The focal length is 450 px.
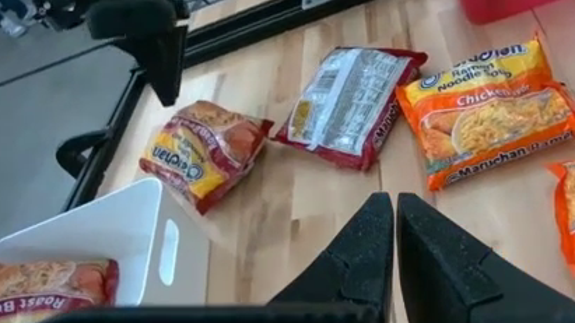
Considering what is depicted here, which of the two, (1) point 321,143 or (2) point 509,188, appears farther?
(1) point 321,143

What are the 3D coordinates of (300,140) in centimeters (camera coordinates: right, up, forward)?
(1.4, 2.1, 44.5)

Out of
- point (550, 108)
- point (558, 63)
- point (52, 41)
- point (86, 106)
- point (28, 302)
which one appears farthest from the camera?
point (52, 41)

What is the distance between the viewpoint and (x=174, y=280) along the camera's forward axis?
0.37 m

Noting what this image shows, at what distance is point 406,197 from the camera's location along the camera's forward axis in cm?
10.1

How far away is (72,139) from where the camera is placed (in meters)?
0.63

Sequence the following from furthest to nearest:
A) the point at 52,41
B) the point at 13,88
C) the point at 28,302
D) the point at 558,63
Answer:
1. the point at 52,41
2. the point at 13,88
3. the point at 28,302
4. the point at 558,63

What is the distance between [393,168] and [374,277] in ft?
1.11

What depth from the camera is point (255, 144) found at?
0.47 metres

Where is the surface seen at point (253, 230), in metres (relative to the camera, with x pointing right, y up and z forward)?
(-0.029, -0.062, 0.429)

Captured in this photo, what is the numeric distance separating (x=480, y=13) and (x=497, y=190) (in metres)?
0.21

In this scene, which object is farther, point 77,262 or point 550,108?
point 77,262

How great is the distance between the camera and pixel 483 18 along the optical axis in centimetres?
44.8

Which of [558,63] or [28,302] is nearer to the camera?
[558,63]

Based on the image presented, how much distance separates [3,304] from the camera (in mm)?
406

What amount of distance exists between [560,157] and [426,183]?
4.16 inches

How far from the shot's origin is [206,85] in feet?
2.09

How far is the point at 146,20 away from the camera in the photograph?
35.1cm

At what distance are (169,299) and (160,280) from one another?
0.67 inches

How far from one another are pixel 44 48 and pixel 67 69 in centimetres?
75.0

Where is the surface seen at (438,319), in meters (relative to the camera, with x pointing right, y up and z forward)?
(0.023, -0.024, 0.069)

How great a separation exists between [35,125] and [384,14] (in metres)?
3.04

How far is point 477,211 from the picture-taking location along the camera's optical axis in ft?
1.08
